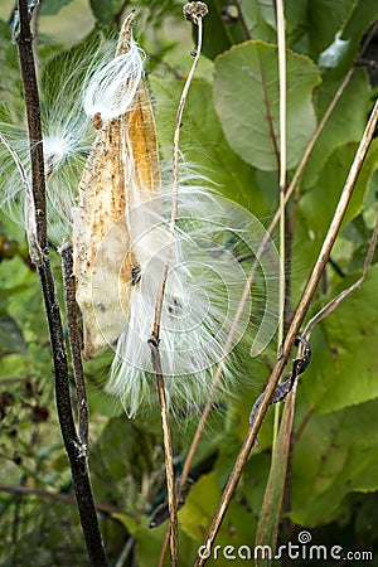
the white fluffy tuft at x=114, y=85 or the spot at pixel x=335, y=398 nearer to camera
the white fluffy tuft at x=114, y=85
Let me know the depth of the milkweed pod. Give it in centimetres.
33.4 cm
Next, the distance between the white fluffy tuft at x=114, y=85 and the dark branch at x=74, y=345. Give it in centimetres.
7.5 cm
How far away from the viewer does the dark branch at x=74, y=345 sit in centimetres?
33.5 cm
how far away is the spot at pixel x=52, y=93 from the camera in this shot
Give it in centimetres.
38.2 cm
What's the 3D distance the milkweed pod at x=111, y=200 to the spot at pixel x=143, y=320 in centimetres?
3.8 cm
